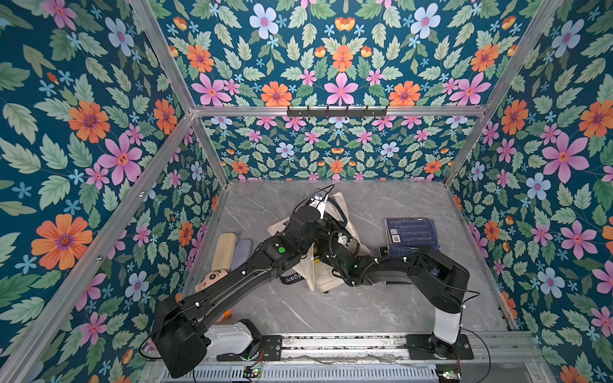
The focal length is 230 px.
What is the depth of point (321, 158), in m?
1.156
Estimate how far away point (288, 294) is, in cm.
86.8
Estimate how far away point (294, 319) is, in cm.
81.2
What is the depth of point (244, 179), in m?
1.259
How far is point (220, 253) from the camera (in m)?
0.930
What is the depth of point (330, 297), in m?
0.856
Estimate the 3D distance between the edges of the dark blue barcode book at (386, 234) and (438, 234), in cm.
21.9
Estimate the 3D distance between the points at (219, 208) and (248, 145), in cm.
35.4
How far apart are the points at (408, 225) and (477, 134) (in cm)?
49.8
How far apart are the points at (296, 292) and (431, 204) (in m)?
0.754
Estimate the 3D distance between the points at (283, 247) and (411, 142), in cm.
83.7
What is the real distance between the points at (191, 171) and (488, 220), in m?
1.271
